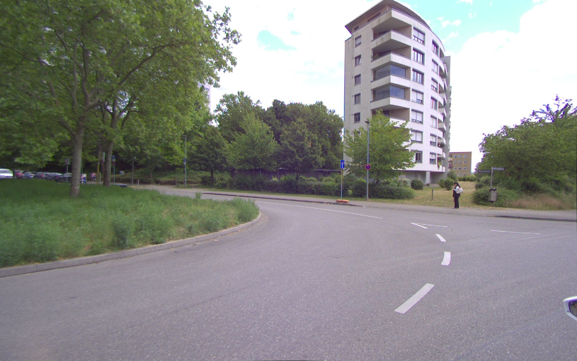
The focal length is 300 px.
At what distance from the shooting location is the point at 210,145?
36896 mm

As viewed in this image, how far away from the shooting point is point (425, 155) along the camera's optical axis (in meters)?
44.8

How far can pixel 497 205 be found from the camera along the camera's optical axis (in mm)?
19694

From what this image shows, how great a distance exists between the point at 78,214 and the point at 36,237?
162 inches

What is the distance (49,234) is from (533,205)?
25.8 metres

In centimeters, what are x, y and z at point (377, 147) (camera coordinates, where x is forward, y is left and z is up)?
(2285, -668, 263)

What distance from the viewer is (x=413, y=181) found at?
1449 inches

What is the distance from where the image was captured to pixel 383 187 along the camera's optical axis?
79.1 feet

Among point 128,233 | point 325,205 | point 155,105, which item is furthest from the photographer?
point 325,205

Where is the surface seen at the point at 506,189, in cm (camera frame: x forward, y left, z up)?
(2161, -1575, -50)

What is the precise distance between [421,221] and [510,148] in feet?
53.2

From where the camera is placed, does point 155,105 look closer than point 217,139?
Yes

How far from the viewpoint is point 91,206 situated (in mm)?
9893

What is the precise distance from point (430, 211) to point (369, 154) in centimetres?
789

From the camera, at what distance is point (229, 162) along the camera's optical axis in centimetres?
3796

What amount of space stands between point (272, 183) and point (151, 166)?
20.3m

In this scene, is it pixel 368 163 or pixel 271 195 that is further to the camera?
pixel 271 195

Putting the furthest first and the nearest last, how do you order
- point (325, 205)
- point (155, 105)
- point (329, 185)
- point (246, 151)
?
point (246, 151), point (329, 185), point (325, 205), point (155, 105)

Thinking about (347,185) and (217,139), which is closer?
(347,185)

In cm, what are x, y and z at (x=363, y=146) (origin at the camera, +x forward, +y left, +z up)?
(2469, -610, 291)

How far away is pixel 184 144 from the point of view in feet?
152

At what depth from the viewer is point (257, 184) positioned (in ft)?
102

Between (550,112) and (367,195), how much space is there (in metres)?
19.7
